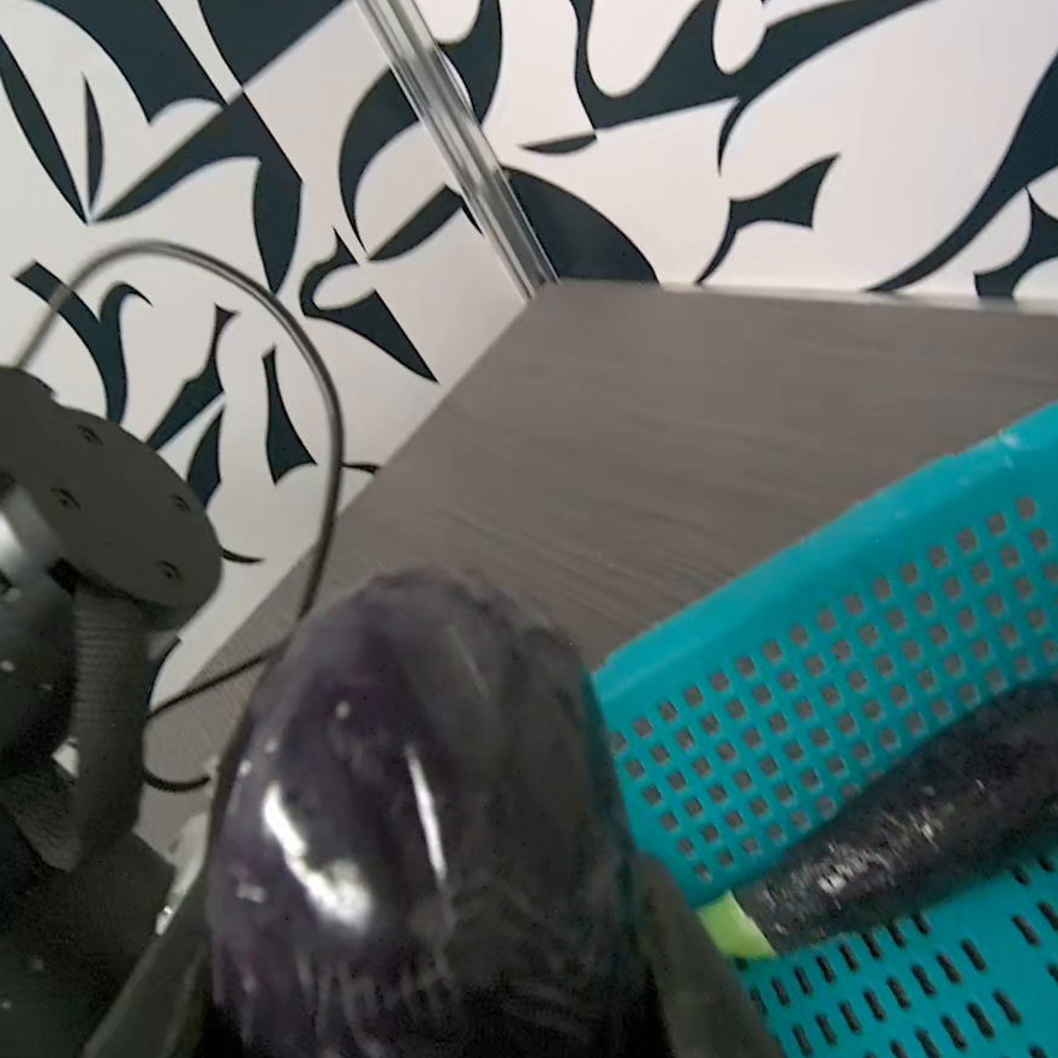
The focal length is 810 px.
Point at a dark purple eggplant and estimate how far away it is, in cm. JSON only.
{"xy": [419, 866], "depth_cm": 6.3}
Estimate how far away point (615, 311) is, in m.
0.684
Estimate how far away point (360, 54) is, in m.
0.702
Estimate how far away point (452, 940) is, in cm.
6.2
